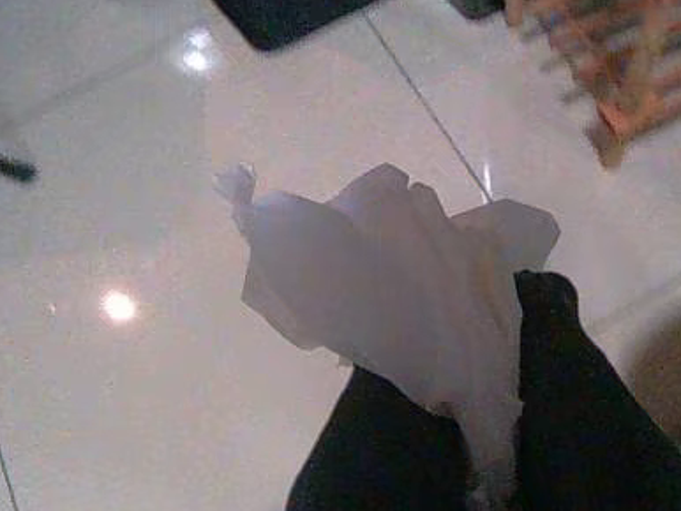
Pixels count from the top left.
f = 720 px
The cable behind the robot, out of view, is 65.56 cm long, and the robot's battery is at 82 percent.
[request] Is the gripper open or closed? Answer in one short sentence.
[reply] The gripper is partly open, with a gap between its two dark fingers.
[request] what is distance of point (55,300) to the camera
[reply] 82.4 centimeters
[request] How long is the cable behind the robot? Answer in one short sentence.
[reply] The cable behind the robot is 65.56 cm long.
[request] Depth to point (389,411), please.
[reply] 6.5 centimeters
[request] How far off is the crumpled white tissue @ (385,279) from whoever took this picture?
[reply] 7.4 centimeters
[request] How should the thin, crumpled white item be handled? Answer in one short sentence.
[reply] Grip it gently and move it slowly, as it looks thin and could tear.
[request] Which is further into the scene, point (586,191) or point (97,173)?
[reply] point (97,173)
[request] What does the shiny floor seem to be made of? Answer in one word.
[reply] Tile
